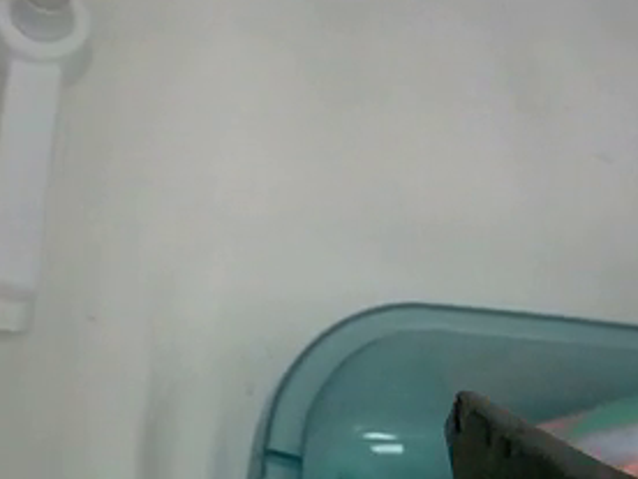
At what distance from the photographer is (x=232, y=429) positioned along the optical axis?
43.9 centimetres

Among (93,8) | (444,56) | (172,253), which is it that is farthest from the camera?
(444,56)

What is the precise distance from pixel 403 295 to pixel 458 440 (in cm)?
36.2

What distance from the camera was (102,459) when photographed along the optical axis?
409mm

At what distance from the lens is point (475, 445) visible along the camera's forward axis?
0.458ft

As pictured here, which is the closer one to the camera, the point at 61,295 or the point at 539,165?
the point at 61,295

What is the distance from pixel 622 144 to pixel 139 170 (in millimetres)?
318

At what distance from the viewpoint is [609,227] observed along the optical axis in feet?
1.912

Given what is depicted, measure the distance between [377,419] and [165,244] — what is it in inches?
5.61

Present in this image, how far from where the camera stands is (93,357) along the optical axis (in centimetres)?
43.2

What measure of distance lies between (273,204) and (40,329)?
0.151 meters

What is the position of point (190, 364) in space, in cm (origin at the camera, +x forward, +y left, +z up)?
(44.8, 6.5, -6.3)

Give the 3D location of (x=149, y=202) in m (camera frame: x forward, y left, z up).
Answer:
(0.485, 0.092, 0.020)

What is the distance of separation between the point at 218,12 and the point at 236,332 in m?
0.214

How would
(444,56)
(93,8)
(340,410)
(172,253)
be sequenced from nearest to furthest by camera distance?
(340,410) → (172,253) → (93,8) → (444,56)

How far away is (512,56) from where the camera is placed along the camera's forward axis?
629 mm

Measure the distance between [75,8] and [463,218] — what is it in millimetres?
254

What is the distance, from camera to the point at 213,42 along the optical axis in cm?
55.3

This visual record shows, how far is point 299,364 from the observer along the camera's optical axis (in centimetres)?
37.9

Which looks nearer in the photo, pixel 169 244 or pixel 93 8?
pixel 169 244

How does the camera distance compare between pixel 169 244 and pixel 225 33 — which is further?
pixel 225 33

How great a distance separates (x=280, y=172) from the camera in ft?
1.716

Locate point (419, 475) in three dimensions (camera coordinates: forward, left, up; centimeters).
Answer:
(45.7, -4.9, -11.8)
